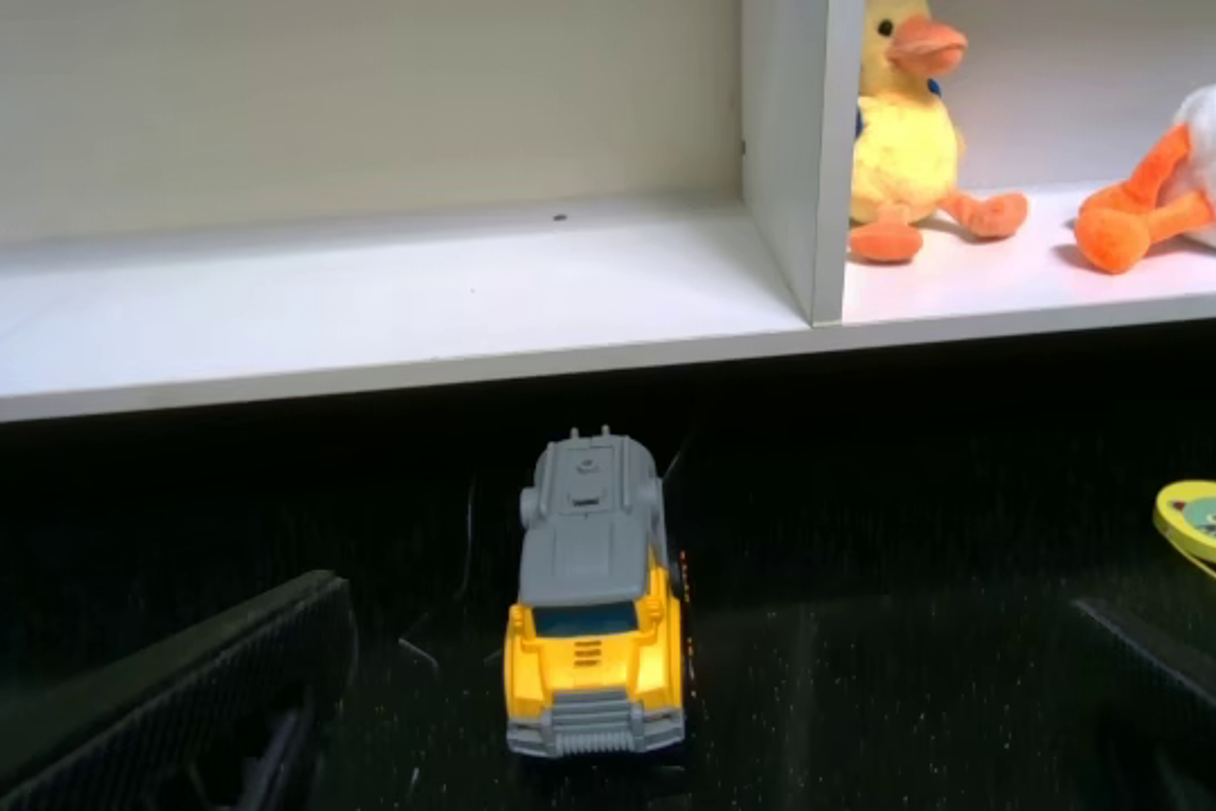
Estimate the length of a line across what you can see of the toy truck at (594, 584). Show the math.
True size ≈ 10.9 cm
Opposite edges: (594, 438), (594, 751)
Size in the image = 751 - 438 = 313 px
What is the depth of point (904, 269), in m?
0.332
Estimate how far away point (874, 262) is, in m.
0.338
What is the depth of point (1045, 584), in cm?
29.8
